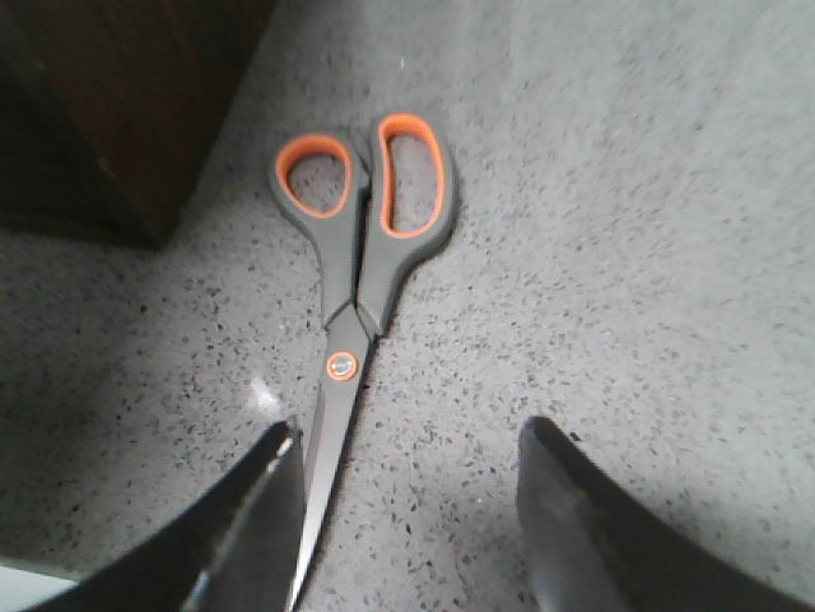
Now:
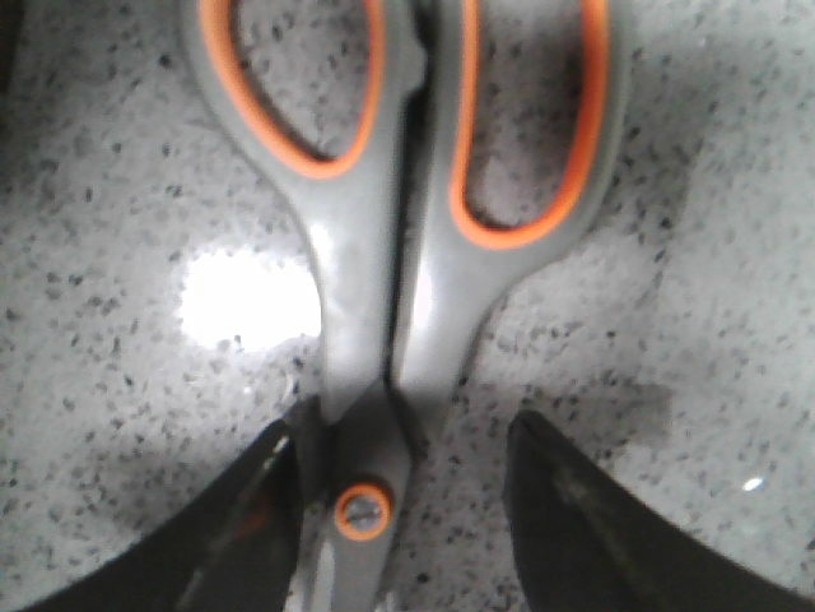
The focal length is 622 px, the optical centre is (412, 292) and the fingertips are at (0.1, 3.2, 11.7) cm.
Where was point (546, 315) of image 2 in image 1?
[436, 281]
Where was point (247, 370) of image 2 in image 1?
[282, 317]
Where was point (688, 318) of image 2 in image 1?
[507, 278]
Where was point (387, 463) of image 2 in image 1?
[355, 343]
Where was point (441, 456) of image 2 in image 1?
[386, 354]
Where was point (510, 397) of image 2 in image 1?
[422, 321]
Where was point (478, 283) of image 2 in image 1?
[395, 252]
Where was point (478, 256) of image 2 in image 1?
[394, 242]
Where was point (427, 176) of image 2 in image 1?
[370, 216]
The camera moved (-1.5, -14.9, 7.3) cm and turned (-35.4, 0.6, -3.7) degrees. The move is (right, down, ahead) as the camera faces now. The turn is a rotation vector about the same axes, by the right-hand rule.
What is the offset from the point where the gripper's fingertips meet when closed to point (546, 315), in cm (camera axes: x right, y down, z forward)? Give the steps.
In image 1: (436, 281)
Lens distortion: small
Corrected for the turn = (436, 281) rotated by (35.4, -0.6, 3.7) degrees = (450, -164)
Disparity in y = -164 - 315 = -479 px
Pixels from centre = -164 - 292 = -456 px
Depth = (focal length * move down - pixels from centre * move ahead) / disparity = (622 * (-14.9) - (-456) * 7.3) / (-479) = (-9267.8 - (-3328.8)) / (-479) = -5939 / (-479) = 12.4 cm
Right of the camera = (x - centre x) * depth / focal length = (546 - 412) * 12.4 / 622 = 2.7 cm
Down from the camera = (y - centre y) * depth / focal length = (315 - 292) * 12.4 / 622 = 0.5 cm
Offset = (right, down, depth) - fingertips = (2.7, 0.5, 12.4) - (0.1, 3.2, 11.7) = (2.6, -2.7, 0.7) cm
Is that point where the fingertips would close? no
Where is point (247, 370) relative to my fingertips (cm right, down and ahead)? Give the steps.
In image 1: (282, 317)
Lens distortion: small
Corrected for the turn = (282, 317) rotated by (35.4, -0.6, 3.7) degrees = (261, -125)
Disparity in y = -125 - 370 = -495 px
Pixels from centre = -125 - 292 = -417 px
Depth = (focal length * move down - pixels from centre * move ahead) / disparity = (622 * (-14.9) - (-417) * 7.3) / (-495) = (-9267.8 - (-3044.1)) / (-495) = -6223.7 / (-495) = 12.6 cm
Right of the camera = (x - centre x) * depth / focal length = (247 - 412) * 12.6 / 622 = -3.3 cm
Down from the camera = (y - centre y) * depth / focal length = (370 - 292) * 12.6 / 622 = 1.6 cm
Offset = (right, down, depth) - fingertips = (-3.3, 1.6, 12.6) - (0.1, 3.2, 11.7) = (-3.4, -1.6, 0.9) cm
Is that point where the fingertips would close? maybe
